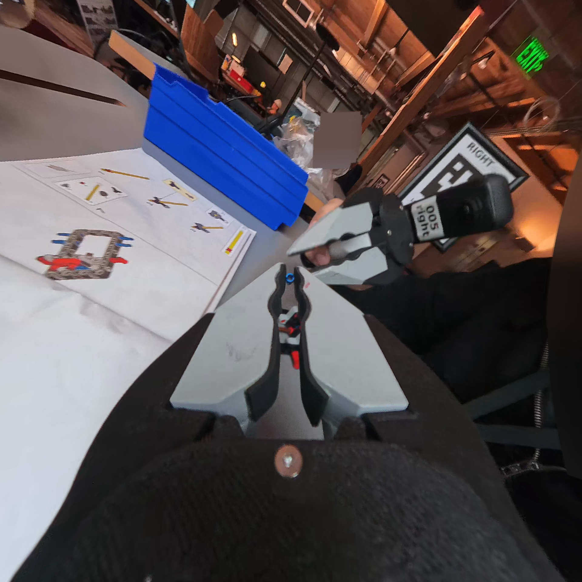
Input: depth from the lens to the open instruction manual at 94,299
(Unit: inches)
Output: 6.2 in
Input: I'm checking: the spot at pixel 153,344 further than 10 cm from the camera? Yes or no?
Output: yes
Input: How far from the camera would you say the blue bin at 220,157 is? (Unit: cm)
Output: 40.2 cm
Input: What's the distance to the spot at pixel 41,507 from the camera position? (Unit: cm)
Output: 9.0 cm
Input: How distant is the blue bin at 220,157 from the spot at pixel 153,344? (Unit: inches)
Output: 14.0 in
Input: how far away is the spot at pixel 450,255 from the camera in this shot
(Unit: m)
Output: 4.756 m
